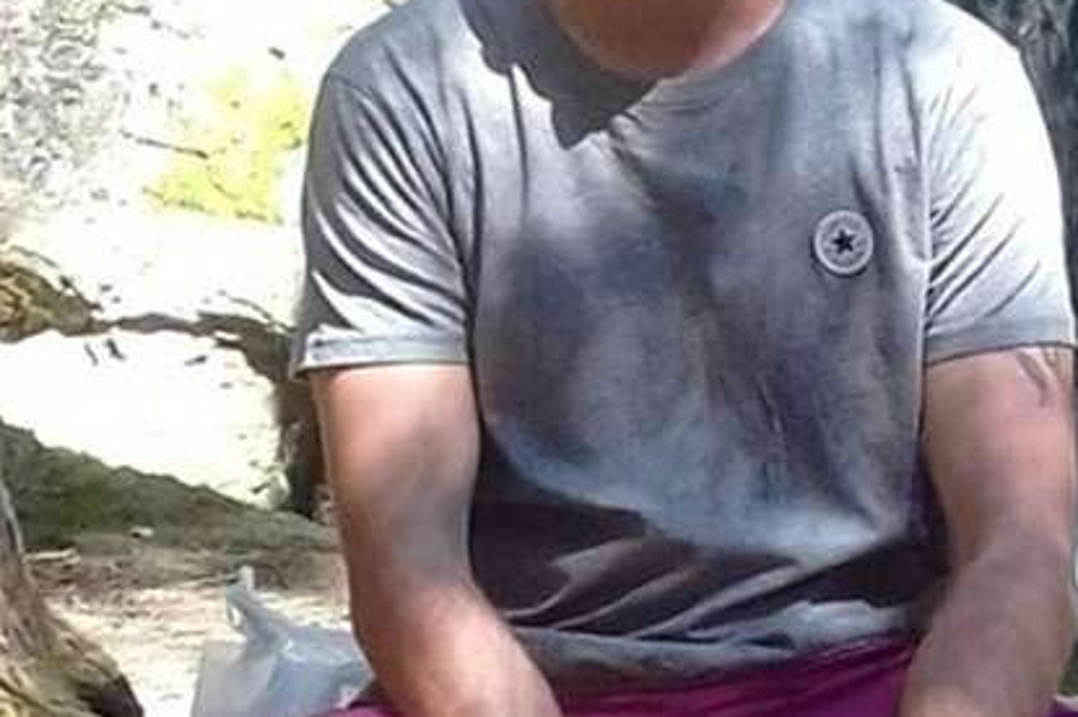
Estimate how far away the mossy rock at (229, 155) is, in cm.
633.6
